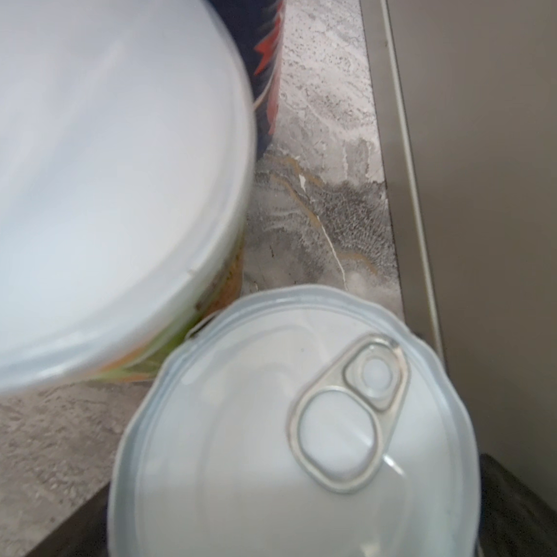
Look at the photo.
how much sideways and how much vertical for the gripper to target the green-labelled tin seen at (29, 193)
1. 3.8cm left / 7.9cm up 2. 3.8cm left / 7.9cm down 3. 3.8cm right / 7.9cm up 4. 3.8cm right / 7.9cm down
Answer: 1
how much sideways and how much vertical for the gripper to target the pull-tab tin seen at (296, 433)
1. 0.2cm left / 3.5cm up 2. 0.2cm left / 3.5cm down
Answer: 1
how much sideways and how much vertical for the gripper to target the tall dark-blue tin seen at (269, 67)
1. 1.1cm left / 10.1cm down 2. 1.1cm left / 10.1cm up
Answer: 2
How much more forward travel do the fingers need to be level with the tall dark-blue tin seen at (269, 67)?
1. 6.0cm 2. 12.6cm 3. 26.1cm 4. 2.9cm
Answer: 1
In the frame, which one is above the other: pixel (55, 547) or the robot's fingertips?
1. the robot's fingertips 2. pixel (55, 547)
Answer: 1
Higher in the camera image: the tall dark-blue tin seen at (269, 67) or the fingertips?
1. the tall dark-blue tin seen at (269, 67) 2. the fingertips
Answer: 1
